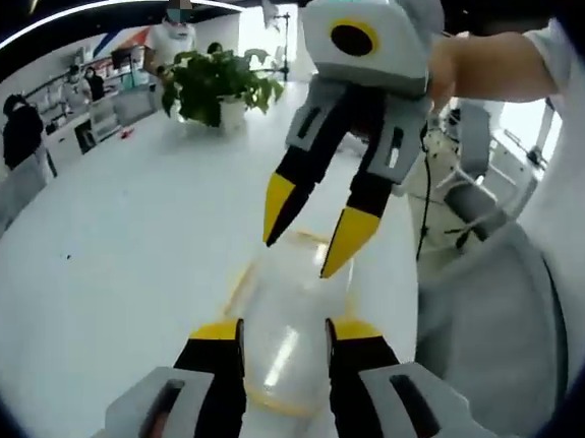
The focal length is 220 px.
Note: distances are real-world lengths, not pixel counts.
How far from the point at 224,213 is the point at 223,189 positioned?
0.243 feet

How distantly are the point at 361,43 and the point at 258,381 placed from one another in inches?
11.42

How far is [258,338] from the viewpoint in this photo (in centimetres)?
21.6

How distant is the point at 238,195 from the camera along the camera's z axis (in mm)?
399

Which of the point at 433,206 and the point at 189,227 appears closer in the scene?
the point at 189,227

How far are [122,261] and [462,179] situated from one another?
1.271 meters

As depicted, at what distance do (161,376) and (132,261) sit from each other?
0.986 ft

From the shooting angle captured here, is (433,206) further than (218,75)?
Yes

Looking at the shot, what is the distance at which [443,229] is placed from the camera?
142.5 cm

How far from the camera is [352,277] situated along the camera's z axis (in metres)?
0.285

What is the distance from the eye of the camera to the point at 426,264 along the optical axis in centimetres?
118.4

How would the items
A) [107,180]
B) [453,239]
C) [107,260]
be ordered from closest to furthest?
[107,260]
[107,180]
[453,239]

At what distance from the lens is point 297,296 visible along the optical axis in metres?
0.261

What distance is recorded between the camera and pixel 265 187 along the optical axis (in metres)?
0.421

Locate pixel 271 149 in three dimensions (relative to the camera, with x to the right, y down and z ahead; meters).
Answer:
(-0.055, -0.182, 0.547)

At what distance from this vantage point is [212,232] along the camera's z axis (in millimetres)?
328

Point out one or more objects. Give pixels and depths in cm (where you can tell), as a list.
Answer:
- clear plastic container [286, 324]
- white table [108, 237]: 29.3 cm
- potted plant [218, 80]: 47.4 cm

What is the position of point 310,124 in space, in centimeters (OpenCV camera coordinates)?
(1.3, -6.7, 14.3)
